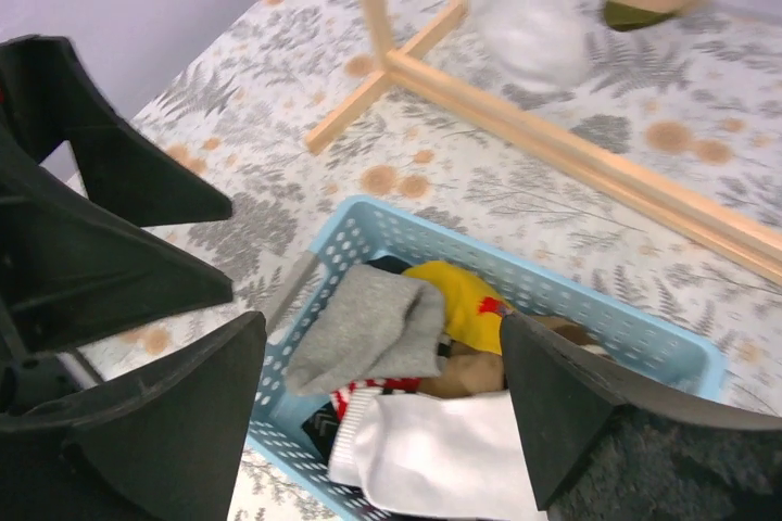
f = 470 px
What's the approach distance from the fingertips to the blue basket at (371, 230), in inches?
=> 8.6 inches
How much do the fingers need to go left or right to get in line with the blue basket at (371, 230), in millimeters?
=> left by 11 millimeters
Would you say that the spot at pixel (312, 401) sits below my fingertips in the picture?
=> yes
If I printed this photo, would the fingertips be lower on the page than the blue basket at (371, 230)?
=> yes
